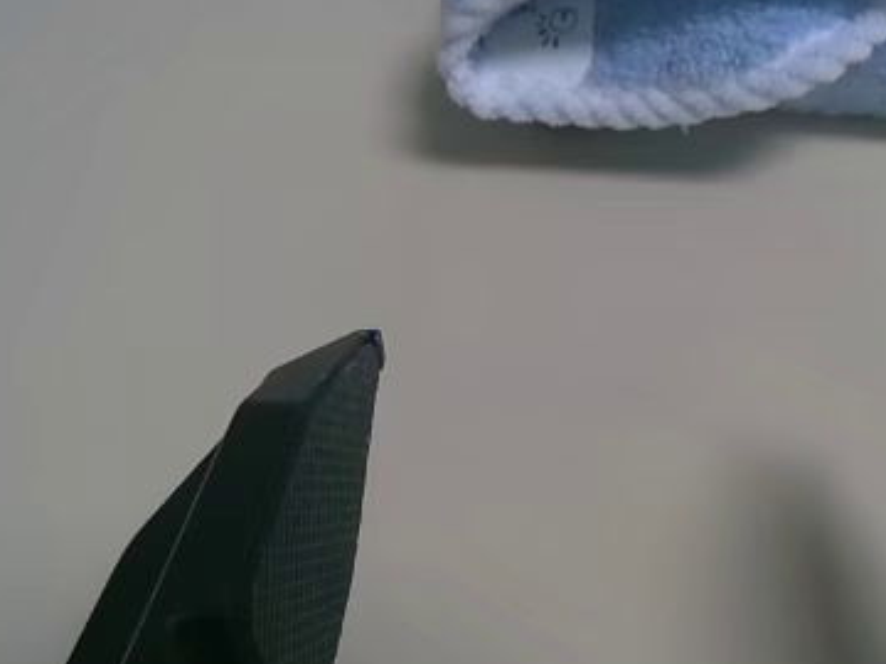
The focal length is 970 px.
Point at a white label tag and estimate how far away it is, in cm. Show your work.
Location: (540, 43)
Edge pixels: (487, 32), (590, 37)
Apparent size = √((590 - 487)² + (37 - 32)²) = 103 px
True size ≈ 2.0 cm
Distance = focal length × true size / apparent size = 970 × 2.0 / 103 = 18.8 cm
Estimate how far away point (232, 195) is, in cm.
20.7
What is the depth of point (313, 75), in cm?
23.4
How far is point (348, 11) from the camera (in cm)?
25.1
